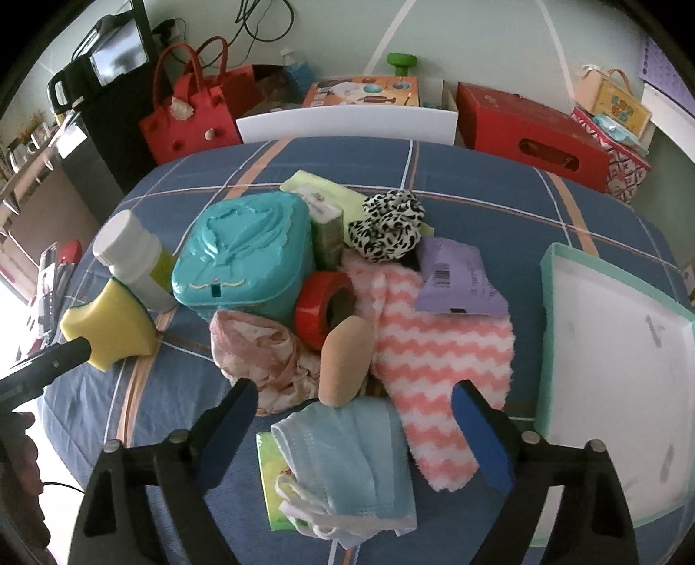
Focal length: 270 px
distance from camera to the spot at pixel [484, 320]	16 centimeters
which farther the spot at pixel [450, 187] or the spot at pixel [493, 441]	the spot at pixel [450, 187]
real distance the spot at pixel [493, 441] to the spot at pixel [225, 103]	59 centimeters
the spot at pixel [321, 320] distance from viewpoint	14 centimeters
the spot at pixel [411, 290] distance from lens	18 centimeters
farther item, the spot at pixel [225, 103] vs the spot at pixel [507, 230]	the spot at pixel [225, 103]
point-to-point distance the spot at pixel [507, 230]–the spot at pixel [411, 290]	14 centimeters
